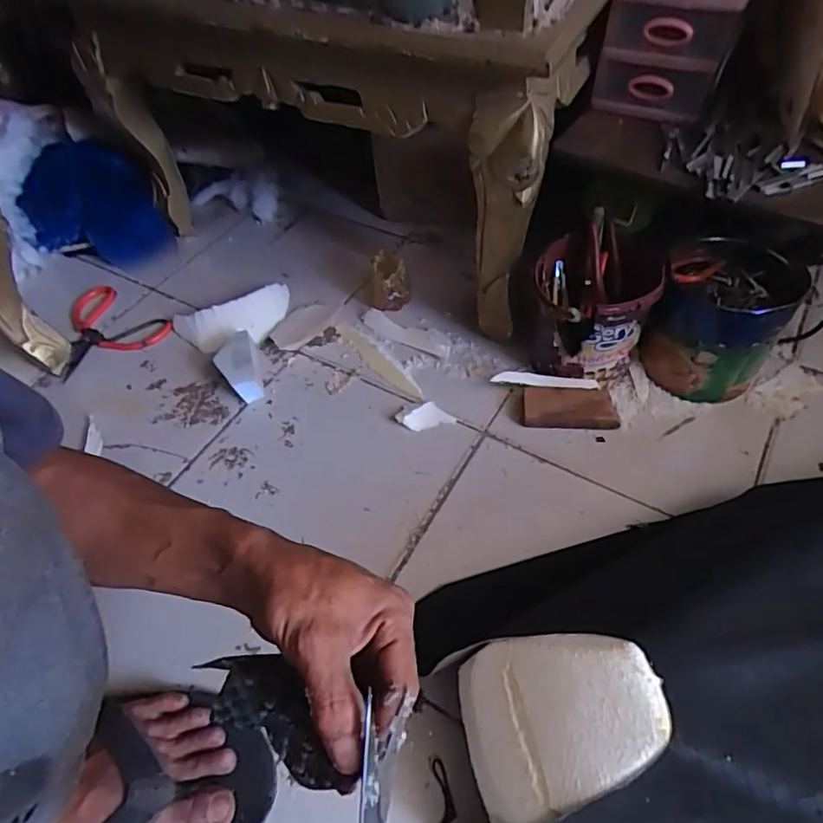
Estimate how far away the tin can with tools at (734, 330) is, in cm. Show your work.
Edges: (754, 244), (680, 397)
Physical size ≈ 20.9 cm
Size in pixels = √((754 − 680)² + (397 − 244)²) = 170 px
Focal length ≈ 570 px
Distance from the camera = focal length × physical size / size in pixels = 570 × 20.9 / 170 = 70.1 cm
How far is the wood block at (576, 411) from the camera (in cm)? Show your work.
Edges: (521, 411), (617, 412)
Physical size ≈ 11.8 cm
Size in pixels = √((617 − 521)² + (412 − 411)²) = 96 px
Distance from the camera = focal length × physical size / size in pixels = 570 × 11.8 / 96 = 70.1 cm
